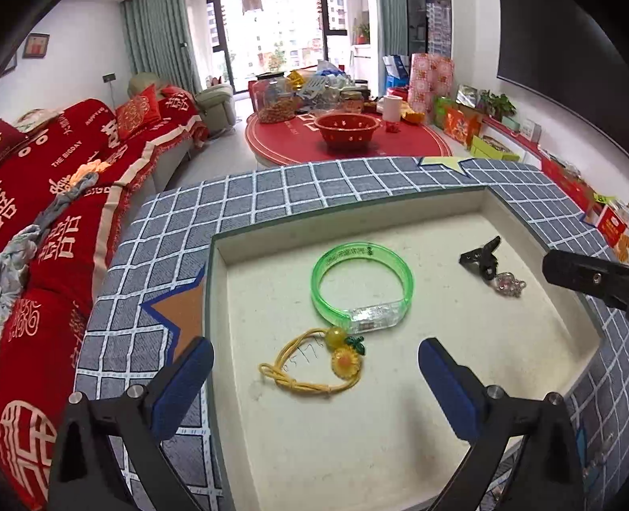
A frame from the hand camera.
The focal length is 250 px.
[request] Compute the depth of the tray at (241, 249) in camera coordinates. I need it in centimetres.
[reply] It's roughly 20.2 centimetres from the lens.
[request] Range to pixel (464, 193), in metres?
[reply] It's roughly 0.221 metres from the lens.
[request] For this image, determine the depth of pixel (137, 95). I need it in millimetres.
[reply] Estimated at 1244 millimetres.
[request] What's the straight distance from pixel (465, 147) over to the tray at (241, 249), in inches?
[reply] About 86.1 inches apart.
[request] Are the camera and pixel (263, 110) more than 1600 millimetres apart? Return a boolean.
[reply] False
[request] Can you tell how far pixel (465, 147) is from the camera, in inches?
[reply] Approximately 65.8 inches.
